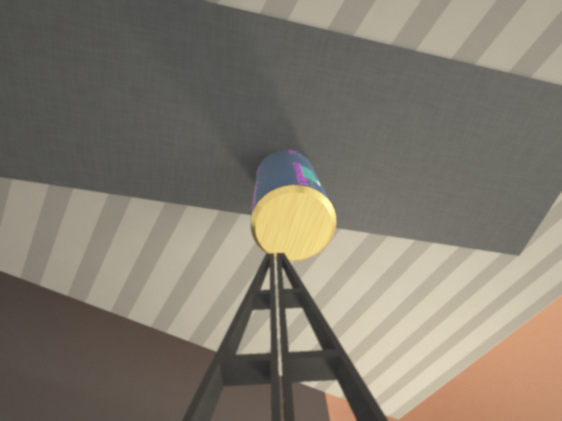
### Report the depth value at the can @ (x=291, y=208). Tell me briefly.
Looks like 20.0cm.

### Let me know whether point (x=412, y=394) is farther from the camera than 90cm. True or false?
false

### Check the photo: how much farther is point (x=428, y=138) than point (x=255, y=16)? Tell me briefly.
About 5.4cm further away.

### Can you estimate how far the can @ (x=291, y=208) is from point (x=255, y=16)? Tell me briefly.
roughly 18.6cm

